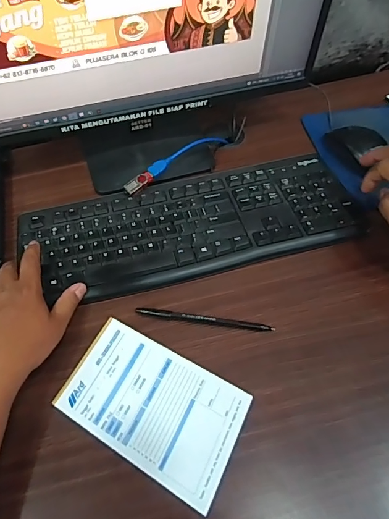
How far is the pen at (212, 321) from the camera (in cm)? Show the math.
Opposite edges: (135, 310), (273, 330)
True span across the view ≈ 15.6 cm
Apparent span = √((273 - 135)² + (330 - 310)²) = 139 px
Focal length ≈ 370 px
Depth = focal length × true span / apparent span = 370 × 15.6 / 139 = 41.5 cm
